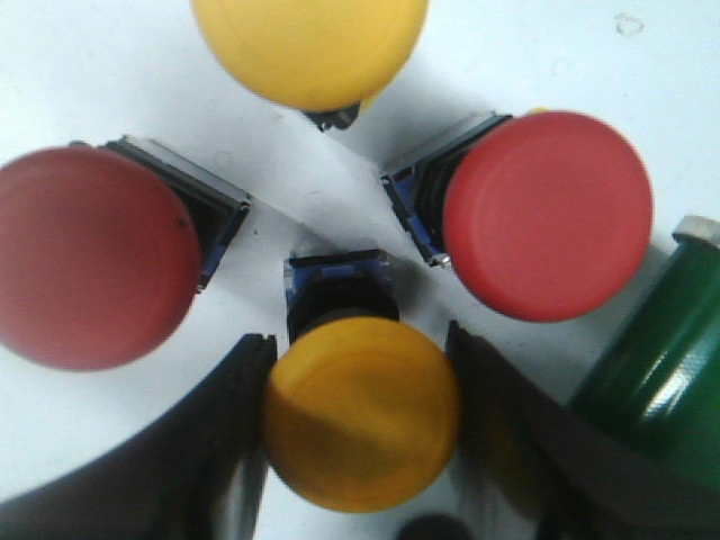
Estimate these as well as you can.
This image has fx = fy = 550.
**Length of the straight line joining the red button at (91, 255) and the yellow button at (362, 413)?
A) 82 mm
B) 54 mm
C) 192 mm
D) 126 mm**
B

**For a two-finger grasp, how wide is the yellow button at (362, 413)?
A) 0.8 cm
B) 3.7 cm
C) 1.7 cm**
B

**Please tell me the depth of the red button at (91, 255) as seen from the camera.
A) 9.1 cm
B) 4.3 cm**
A

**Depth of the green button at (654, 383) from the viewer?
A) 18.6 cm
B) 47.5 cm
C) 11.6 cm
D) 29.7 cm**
C

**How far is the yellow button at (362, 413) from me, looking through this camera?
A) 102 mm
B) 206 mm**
A

